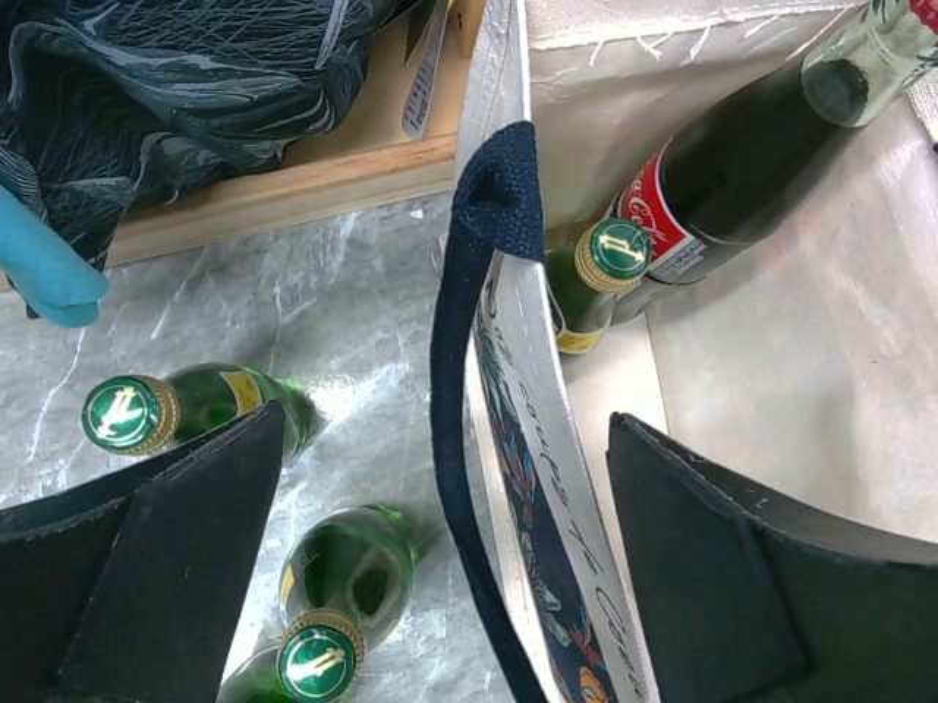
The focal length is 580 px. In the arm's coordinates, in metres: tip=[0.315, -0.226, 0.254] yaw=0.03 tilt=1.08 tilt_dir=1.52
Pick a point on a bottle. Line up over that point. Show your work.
Bottle: at (721, 186)
Spot straight below the gripper: (407, 450)
Error right in the picture ≈ 0.110 m
Error up in the picture ≈ 0.097 m
Picture right, in the arm's axes = (cos(yaw), sin(yaw)) = (cos(0.03), sin(0.03)) = (1.000, 0.030)
Picture up, in the arm's axes = (-sin(yaw), cos(yaw)) = (-0.030, 1.000)
Move = error right × picture right + error up × picture up = 0.110 × (1.000, 0.030) + 0.097 × (-0.030, 1.000) = (0.107, 0.100) m
Target = tip + move = (0.315, -0.226) + (0.107, 0.100) = (0.422, -0.126) m
Distance to move = √(0.107² + 0.100²) = 0.146 m
Lined up to begin with (within 0.02 m)? 0.146 ≥ 0.02, so no
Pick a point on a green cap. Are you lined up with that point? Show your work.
Green cap: at (320, 655)
Spot straight below the gripper: (407, 450)
Error right in the picture ≈ -0.034 m
Error up in the picture ≈ -0.072 m
Picture right, in the arm's axes = (cos(yaw), sin(yaw)) = (cos(0.03), sin(0.03)) = (1.000, 0.030)
Picture up, in the arm's axes = (-sin(yaw), cos(yaw)) = (-0.030, 1.000)
Move = error right × picture right + error up × picture up = -0.034 × (1.000, 0.030) + (-0.072) × (-0.030, 1.000) = (-0.032, -0.073) m
Target = tip + move = (0.315, -0.226) + (-0.032, -0.073) = (0.283, -0.299) m
Distance to move = √((-0.032)² + (-0.073)²) = 0.080 m
Lined up (within 0.02 m)? 0.080 ≥ 0.02, so no
